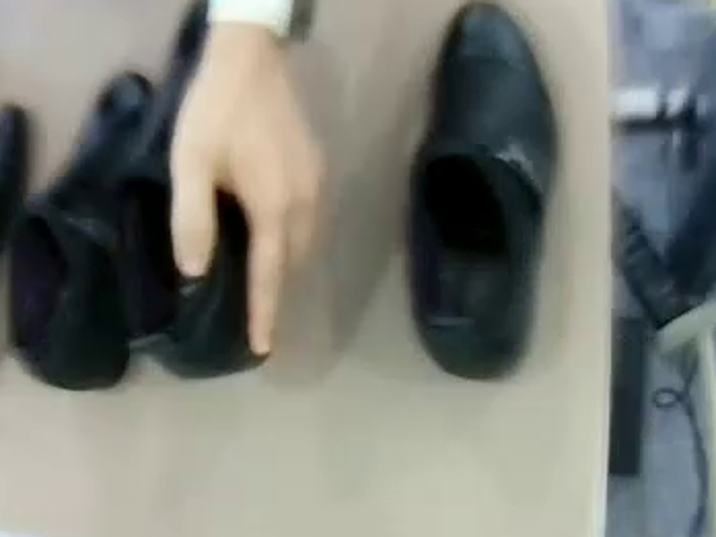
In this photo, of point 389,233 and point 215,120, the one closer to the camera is point 215,120.
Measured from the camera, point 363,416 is 50.4 cm away.
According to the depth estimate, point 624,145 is 142.5 cm from the camera.
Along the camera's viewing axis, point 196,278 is 43.3 cm out.
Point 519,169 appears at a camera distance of 42.7 cm.
